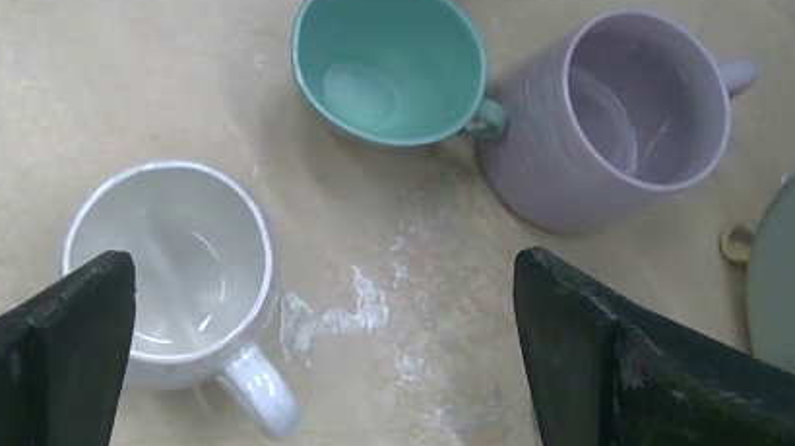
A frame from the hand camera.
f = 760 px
Starting a slow downward pan at the top of the picture, which would a viewer see before the other: the pink cup at (x=619, y=109) or the white cup at (x=192, y=231)?

the pink cup

For someone opposite the camera, to bring the pink cup at (x=619, y=109) closer to the teal cup at (x=390, y=61), should I say move it to your left or right?

right

If I drag the teal cup at (x=390, y=61) straight away from the white cup at (x=192, y=231), which way does it move in the image, left or right?

right

Moving the center of a region of interest from the pink cup at (x=619, y=109) over to the white cup at (x=192, y=231), is the horizontal move to the right or left?

left

